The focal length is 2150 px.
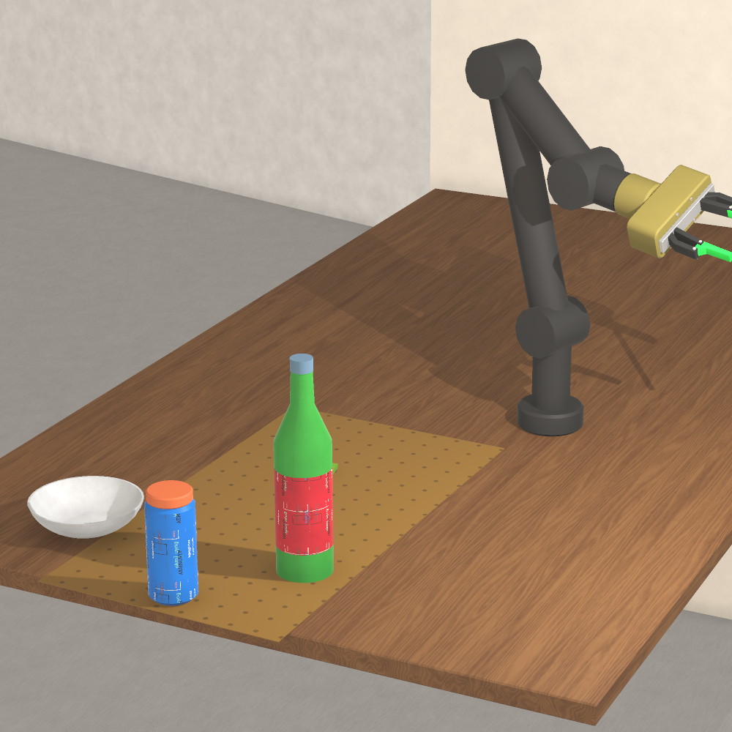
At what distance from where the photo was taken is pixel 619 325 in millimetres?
3730

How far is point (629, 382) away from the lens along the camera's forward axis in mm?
3478

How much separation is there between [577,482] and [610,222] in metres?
1.276

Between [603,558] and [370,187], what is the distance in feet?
14.156

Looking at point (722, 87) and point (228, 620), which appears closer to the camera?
point (228, 620)

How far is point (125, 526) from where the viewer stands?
2.977 metres

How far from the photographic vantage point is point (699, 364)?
11.649ft

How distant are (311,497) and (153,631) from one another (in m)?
1.815

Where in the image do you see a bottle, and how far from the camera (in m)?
[303, 483], 2.763 m

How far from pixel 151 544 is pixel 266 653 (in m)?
1.726

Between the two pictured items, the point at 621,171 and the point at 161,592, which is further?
the point at 621,171

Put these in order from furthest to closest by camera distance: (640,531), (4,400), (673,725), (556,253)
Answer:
(4,400), (673,725), (556,253), (640,531)

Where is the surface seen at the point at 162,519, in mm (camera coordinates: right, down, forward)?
(-256, 193, 2706)

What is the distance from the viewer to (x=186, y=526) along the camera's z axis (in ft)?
8.918

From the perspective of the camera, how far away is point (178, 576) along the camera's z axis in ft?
8.975

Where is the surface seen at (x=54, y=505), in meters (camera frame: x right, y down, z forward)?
(-0.435, 0.195, 3.004)

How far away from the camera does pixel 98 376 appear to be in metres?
5.876

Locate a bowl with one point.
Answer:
(86, 505)

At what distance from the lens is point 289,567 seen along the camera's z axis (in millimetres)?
2812
